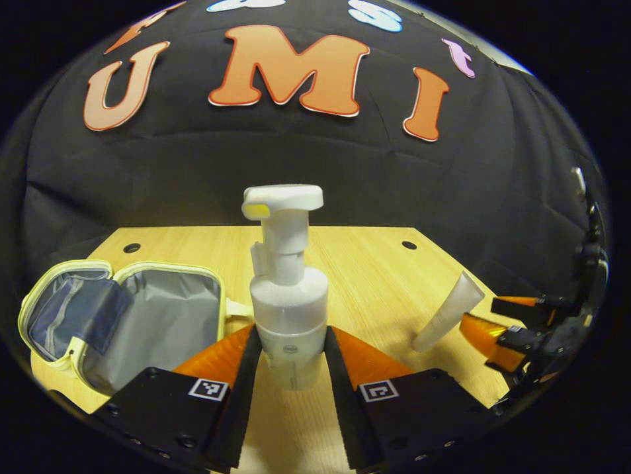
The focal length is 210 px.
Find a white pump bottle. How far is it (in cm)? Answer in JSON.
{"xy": [290, 290], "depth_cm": 10.2}
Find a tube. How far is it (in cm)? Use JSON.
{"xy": [448, 312], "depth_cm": 22.3}
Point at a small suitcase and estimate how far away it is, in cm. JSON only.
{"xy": [135, 318], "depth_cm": 29.0}
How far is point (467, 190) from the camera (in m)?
0.57
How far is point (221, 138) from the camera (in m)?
0.47
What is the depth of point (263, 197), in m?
0.09
